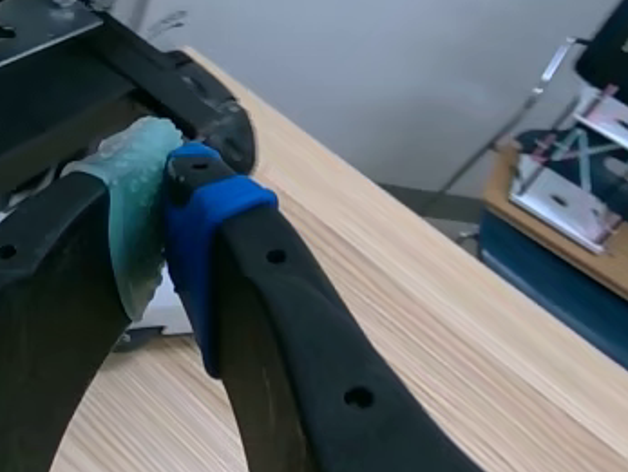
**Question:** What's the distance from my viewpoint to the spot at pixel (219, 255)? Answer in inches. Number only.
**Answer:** 4.0

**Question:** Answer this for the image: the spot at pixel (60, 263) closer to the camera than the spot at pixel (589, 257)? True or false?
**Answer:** True.

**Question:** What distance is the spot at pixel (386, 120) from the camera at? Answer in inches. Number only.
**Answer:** 58.8

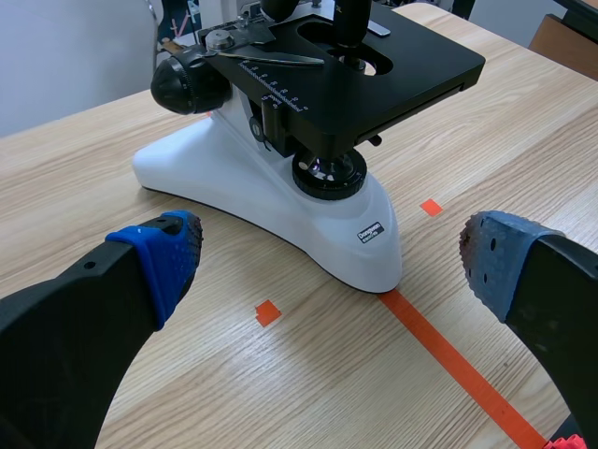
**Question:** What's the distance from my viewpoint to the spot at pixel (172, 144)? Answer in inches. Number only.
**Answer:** 15.1

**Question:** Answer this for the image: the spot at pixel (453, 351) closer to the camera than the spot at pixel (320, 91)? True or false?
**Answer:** False.

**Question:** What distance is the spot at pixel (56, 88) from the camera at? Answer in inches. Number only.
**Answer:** 42.8

